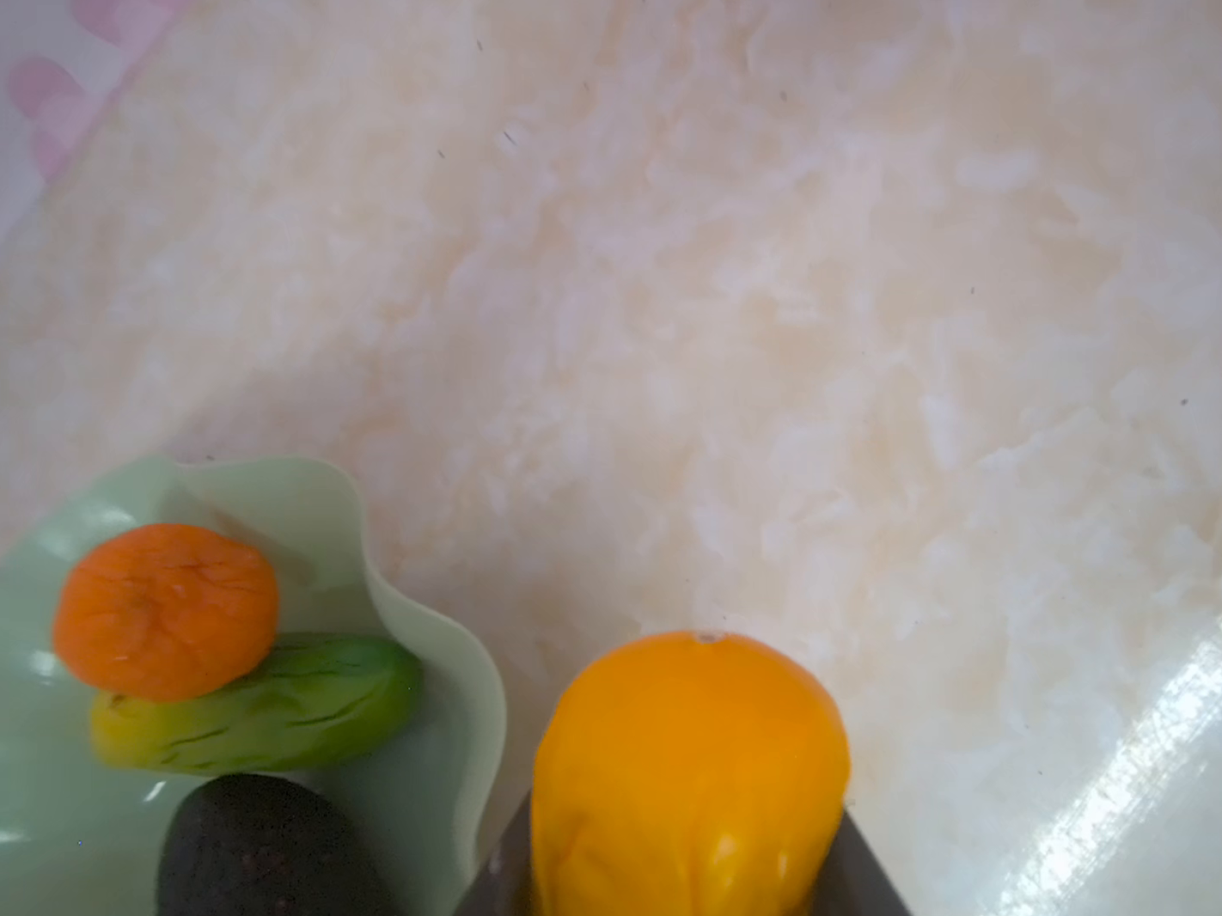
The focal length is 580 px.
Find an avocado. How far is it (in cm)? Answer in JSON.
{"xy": [278, 888], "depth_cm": 17.3}
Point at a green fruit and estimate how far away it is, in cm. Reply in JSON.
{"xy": [265, 707], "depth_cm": 17.7}
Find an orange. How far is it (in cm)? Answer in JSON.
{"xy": [166, 608], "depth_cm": 15.8}
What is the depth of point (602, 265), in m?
0.23
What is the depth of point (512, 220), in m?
0.24
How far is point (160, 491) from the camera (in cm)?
18.3
